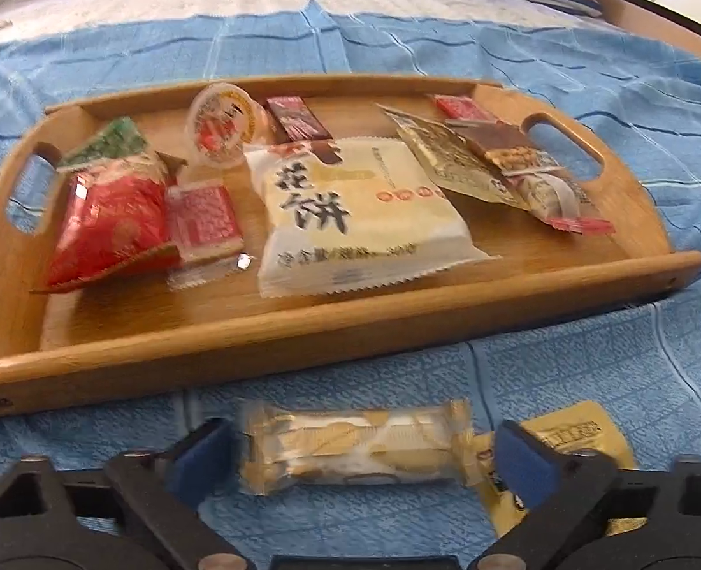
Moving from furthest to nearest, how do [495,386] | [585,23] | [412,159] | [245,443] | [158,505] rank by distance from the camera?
[585,23] > [412,159] > [495,386] > [245,443] > [158,505]

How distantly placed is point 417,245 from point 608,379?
4.00 inches

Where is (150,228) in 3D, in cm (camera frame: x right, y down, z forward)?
(-7.9, -2.3, 17.7)

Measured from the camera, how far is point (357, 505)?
13.6cm

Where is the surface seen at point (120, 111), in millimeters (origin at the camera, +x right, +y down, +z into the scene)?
(-169, -129, 305)

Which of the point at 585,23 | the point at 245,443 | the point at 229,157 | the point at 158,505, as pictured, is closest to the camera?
the point at 158,505

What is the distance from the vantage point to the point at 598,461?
3.45 inches

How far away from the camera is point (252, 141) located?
24.8 centimetres

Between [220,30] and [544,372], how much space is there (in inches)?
20.54

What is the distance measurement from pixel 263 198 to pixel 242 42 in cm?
33.5

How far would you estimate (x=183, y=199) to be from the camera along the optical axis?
22.5cm

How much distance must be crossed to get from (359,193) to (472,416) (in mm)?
105

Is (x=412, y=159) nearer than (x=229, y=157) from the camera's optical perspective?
Yes

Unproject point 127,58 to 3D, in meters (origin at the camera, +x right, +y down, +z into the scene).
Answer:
(-0.243, -0.249, 0.437)

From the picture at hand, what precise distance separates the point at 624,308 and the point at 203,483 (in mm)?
200

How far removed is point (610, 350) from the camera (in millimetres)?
189

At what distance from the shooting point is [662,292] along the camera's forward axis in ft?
0.726

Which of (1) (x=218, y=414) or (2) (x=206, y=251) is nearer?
(1) (x=218, y=414)

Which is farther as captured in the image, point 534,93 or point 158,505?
point 534,93

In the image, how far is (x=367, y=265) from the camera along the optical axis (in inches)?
7.05

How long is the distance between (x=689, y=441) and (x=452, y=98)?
30.3 cm

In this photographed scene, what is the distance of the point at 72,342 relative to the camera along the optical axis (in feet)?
0.541

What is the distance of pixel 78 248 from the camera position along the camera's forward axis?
167mm
